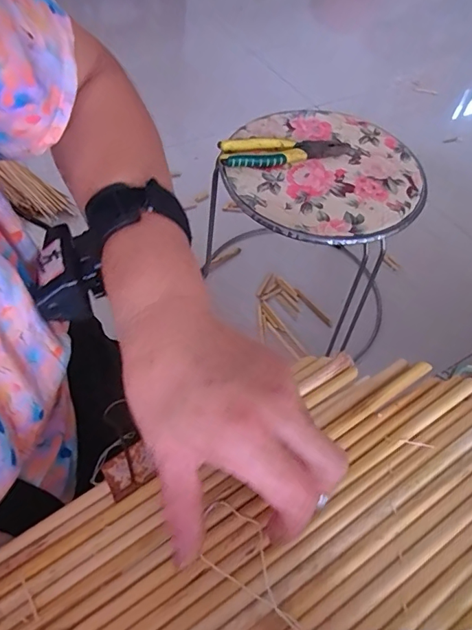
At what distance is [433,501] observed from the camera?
0.27m

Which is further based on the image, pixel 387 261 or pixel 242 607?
pixel 387 261

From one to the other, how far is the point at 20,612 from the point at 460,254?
100.9 cm

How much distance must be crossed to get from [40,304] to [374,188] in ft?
1.59

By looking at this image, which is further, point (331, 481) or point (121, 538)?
point (121, 538)

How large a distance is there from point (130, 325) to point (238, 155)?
446 mm

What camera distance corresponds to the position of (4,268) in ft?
0.81

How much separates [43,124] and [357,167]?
0.48 metres

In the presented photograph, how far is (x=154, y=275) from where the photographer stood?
250mm

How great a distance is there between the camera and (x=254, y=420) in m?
0.21

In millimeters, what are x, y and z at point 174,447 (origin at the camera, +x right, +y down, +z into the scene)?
(-30, 63, 229)

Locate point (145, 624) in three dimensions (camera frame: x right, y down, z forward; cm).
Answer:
(-4.4, 15.1, 24.1)

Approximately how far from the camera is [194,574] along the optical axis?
25.4cm

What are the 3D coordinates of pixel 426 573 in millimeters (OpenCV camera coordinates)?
(97, 130, 245)

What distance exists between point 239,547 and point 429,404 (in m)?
0.15

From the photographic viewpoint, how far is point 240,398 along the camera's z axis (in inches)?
8.62

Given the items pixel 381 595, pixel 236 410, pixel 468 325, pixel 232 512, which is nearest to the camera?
pixel 236 410

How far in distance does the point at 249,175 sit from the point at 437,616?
0.52 meters

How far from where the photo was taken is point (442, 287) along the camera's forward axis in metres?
0.94

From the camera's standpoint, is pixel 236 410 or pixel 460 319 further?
pixel 460 319

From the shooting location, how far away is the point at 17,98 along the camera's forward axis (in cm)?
24.9

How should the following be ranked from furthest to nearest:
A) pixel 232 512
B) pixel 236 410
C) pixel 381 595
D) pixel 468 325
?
pixel 468 325, pixel 232 512, pixel 381 595, pixel 236 410

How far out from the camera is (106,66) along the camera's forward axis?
0.32m
